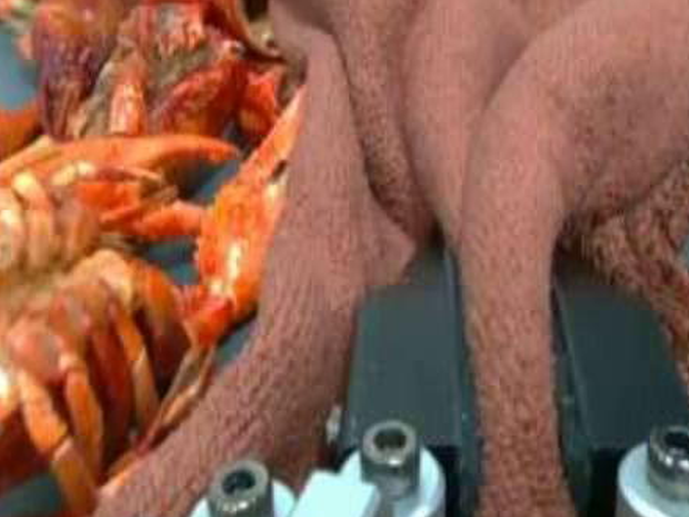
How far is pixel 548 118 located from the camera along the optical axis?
0.410 feet

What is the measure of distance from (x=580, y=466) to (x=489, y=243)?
0.104 feet

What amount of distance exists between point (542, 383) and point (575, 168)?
0.126 feet

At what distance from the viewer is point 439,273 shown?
0.117 meters

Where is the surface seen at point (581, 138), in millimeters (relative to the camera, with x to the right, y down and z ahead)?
(41, -16, 129)

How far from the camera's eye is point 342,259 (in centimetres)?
12.5

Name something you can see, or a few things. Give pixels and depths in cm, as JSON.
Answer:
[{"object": "brick-red towel", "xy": [548, 90], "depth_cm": 12.8}]

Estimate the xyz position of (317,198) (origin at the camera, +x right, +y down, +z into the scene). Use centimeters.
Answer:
(-0.4, -0.8, 13.2)

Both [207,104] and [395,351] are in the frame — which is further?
[207,104]

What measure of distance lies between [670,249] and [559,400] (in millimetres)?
56

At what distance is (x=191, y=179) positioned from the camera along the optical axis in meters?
0.183

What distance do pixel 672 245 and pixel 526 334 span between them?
58 mm

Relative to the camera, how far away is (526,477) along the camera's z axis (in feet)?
0.305

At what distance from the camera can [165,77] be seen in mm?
194

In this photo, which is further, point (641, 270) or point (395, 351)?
point (641, 270)

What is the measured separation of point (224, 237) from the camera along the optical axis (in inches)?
5.88

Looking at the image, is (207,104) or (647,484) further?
(207,104)

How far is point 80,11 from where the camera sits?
0.206 m
